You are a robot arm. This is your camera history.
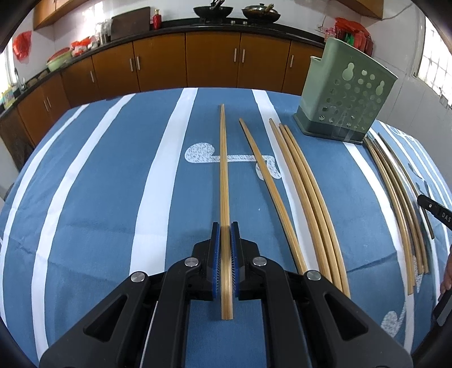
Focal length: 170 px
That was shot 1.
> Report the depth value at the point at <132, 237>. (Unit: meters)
0.122 m
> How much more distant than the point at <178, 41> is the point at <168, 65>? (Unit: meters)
0.135 m
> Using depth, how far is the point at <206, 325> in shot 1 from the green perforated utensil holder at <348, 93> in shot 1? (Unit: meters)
0.286 m
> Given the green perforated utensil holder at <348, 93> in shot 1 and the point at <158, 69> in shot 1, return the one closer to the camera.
the green perforated utensil holder at <348, 93> in shot 1
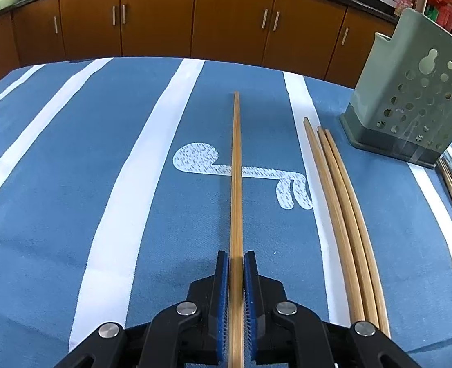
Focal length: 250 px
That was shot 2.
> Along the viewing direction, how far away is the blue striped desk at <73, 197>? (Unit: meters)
0.147 m
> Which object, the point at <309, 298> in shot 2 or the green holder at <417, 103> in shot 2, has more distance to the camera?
the green holder at <417, 103> in shot 2
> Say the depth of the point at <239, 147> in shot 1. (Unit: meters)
0.197 m
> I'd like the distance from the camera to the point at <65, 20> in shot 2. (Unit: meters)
0.962 m
